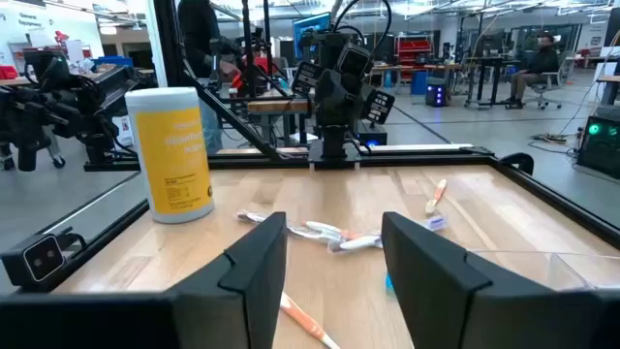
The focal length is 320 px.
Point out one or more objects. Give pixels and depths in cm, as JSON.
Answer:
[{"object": "yellow label", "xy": [179, 154], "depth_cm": 48.8}]

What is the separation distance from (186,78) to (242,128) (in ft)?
0.554

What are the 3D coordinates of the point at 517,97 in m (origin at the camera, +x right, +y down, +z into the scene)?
(3.410, -1.209, 5.091)

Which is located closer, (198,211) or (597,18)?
(198,211)

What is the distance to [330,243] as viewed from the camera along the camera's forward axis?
44.6 cm

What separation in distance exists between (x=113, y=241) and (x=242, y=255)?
50.4 centimetres

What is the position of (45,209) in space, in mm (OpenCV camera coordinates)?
(-2197, 318, 2604)

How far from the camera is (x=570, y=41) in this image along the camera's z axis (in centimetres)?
465.3

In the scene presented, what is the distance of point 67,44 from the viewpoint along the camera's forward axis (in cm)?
415.4

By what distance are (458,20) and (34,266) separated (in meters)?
6.035

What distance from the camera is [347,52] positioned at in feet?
1.919

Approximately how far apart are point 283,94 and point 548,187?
1.744 meters

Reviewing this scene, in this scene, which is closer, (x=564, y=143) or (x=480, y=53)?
(x=564, y=143)

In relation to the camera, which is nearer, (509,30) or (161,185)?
(161,185)

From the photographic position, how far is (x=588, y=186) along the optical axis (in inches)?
101.84

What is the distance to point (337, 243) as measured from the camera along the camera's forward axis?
445mm

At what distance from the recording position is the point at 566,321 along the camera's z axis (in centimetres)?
4.1

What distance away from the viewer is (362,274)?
1.249 ft
